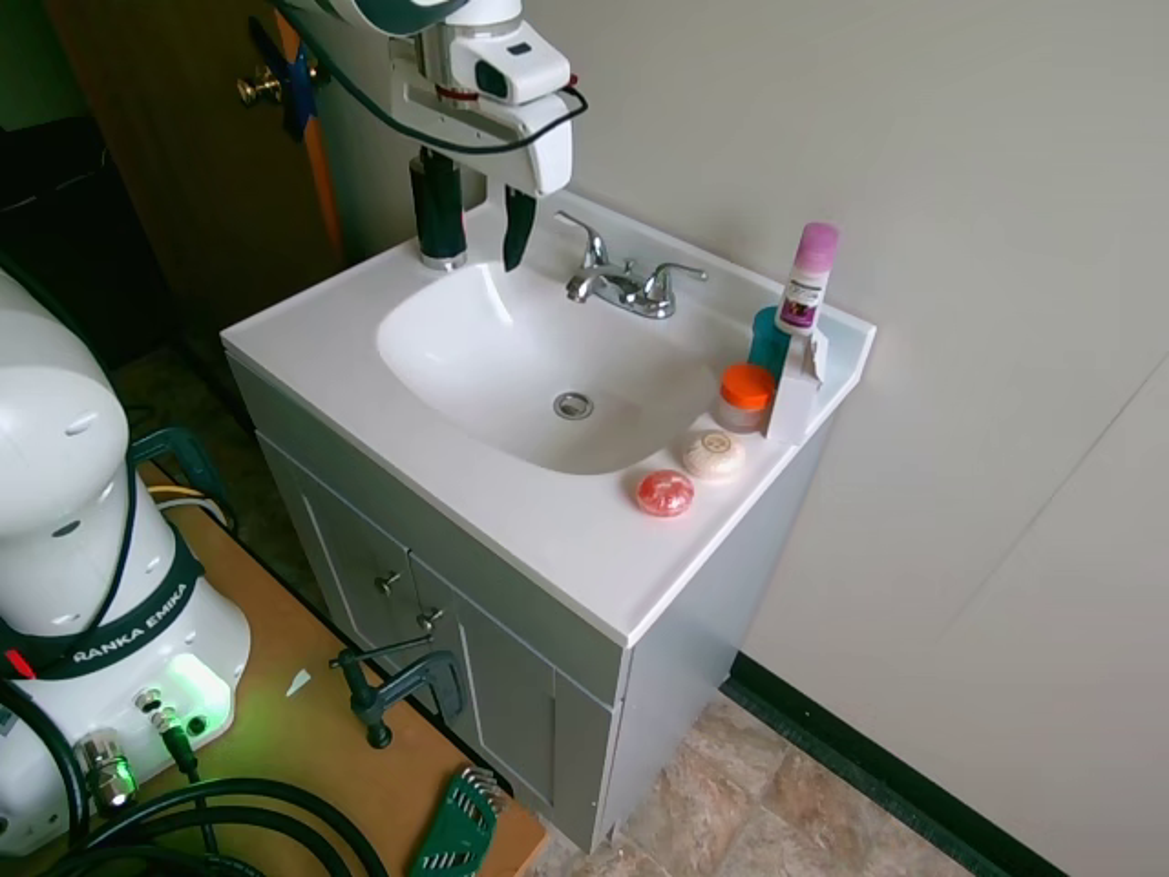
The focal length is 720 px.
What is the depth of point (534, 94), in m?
0.550
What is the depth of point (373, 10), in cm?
46.2
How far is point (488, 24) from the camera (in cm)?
54.2
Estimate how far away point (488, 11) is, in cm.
53.7
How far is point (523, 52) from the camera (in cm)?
55.1
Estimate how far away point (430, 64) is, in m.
0.566
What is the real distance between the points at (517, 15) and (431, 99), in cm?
11.2
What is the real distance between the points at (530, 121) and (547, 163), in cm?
3.6
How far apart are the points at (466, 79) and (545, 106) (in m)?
0.064
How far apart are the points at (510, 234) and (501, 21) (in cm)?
17.4
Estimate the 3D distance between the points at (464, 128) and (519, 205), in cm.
7.7
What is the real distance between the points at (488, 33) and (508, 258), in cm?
19.2
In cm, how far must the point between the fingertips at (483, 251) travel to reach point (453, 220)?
4.4
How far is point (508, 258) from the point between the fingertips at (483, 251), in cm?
5.2
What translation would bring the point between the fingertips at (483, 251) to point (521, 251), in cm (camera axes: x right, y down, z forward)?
4.1, 0.9, -3.3
